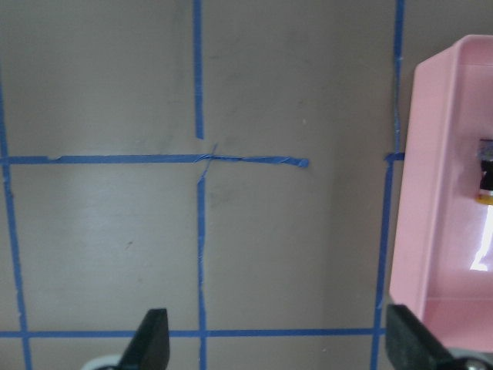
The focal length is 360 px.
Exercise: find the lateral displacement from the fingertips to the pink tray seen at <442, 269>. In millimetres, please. About 240 mm right.
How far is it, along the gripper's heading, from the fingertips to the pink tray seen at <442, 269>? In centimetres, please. The pink tray seen at <442, 269>: 30.3 cm.
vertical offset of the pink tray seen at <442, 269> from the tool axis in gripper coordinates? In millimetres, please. It's 83 mm down.
